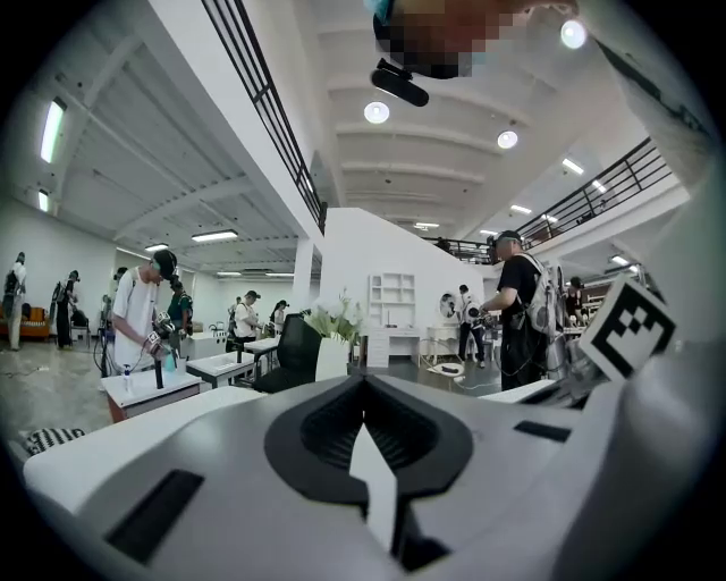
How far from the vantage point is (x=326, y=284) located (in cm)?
402.3

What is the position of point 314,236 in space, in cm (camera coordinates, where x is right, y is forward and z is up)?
(-101.0, 346.7, 112.9)

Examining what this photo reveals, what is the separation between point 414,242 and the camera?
4.16 meters

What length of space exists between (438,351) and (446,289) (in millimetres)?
1484

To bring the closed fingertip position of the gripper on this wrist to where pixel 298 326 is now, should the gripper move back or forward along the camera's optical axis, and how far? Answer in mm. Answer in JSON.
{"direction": "forward", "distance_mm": 1549}

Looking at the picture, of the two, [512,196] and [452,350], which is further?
[512,196]

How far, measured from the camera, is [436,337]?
136.80 inches

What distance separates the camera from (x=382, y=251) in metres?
4.10

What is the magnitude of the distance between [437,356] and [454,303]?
1353 mm

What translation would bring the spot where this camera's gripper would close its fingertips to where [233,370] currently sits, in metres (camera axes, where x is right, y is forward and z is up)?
(-1.189, 1.153, -0.684)

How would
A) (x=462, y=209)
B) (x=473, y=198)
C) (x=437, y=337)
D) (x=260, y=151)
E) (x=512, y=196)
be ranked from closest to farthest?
(x=260, y=151)
(x=437, y=337)
(x=512, y=196)
(x=473, y=198)
(x=462, y=209)

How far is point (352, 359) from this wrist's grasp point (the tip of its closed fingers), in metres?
3.33

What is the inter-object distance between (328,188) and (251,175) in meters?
5.51

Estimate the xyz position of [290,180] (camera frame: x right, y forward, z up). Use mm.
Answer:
(-1056, 2177, 1610)

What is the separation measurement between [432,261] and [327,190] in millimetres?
5108

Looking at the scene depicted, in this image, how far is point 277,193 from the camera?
183.7 centimetres

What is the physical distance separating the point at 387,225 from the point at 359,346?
9.999ft

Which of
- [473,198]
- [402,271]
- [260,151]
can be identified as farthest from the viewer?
[473,198]

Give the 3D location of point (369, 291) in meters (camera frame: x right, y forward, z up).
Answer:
(0.151, 3.911, -0.026)

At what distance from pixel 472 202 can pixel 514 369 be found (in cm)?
883.7

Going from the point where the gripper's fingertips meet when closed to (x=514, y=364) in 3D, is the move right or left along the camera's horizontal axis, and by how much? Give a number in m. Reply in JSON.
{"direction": "right", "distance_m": 1.010}

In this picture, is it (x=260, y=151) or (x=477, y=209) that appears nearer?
(x=260, y=151)

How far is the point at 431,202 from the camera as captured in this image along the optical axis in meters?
7.64

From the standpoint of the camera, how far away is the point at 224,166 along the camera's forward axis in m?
1.50

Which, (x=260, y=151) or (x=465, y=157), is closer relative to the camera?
(x=260, y=151)

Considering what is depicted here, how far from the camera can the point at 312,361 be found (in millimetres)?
1519

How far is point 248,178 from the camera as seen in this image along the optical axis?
1.70 metres
